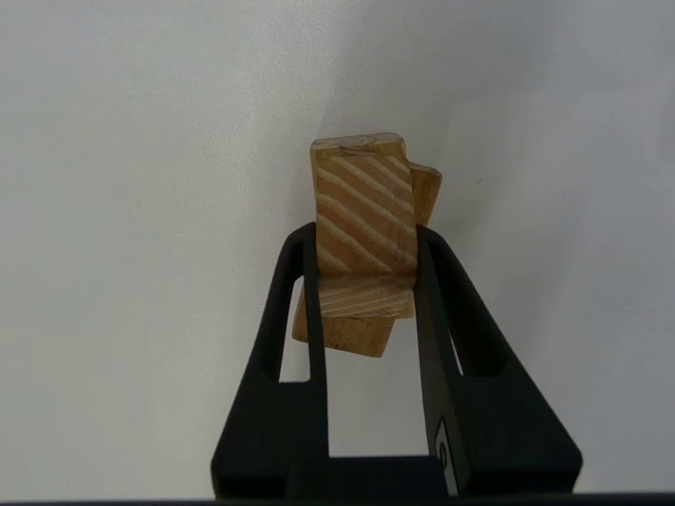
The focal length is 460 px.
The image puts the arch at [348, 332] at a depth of 0.136m.
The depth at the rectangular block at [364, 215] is 0.115m.
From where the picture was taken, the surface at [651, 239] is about 0.166m away.
